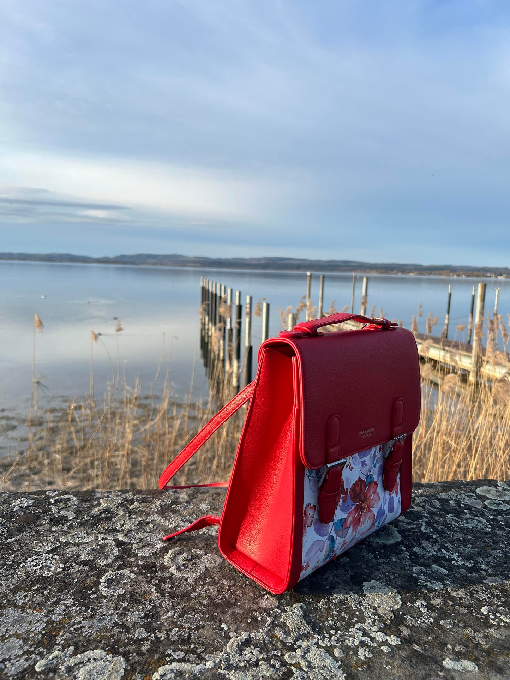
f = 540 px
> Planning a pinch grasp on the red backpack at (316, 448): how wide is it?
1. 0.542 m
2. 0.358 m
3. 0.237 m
3
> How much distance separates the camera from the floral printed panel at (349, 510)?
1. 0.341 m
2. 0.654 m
2
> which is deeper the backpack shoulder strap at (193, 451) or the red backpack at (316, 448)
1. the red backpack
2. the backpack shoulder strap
2
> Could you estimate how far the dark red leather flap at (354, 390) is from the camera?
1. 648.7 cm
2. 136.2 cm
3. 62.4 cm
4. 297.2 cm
3
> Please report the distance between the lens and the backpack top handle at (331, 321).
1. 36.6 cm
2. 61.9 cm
2
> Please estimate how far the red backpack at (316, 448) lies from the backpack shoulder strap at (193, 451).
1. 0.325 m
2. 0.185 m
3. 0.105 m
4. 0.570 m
2
